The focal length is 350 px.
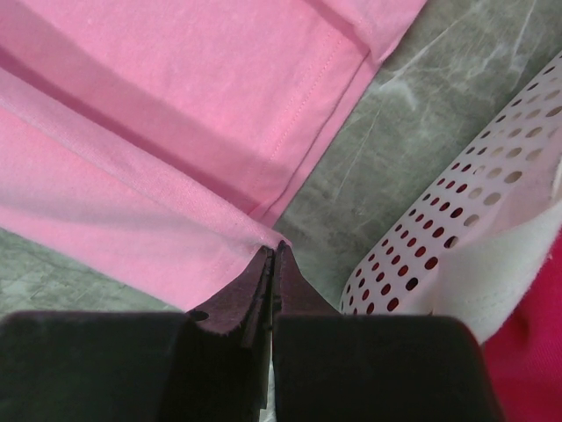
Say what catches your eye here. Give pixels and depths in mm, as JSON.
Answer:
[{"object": "white perforated plastic basket", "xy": [439, 229], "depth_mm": 153}]

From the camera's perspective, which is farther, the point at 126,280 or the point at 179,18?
the point at 126,280

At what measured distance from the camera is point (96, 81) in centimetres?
16.2

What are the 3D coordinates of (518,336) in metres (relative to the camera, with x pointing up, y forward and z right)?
(-0.039, 0.104, 0.070)

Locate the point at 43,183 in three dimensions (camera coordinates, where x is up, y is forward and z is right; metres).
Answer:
(0.013, 0.168, -0.120)

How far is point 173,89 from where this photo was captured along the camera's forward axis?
169mm

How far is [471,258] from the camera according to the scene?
0.302ft

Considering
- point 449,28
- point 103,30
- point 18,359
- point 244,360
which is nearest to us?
point 18,359

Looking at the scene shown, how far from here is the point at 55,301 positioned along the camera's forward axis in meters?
0.19

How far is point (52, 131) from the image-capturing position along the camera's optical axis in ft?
0.51

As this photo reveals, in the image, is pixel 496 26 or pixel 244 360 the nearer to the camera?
pixel 244 360

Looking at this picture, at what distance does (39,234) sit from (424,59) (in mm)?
223

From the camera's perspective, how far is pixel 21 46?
154 millimetres

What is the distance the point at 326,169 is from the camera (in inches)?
7.59

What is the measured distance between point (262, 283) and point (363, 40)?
0.421 ft

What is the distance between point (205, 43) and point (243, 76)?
0.02 meters

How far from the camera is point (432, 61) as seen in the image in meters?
0.18

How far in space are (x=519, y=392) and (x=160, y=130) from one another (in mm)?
179
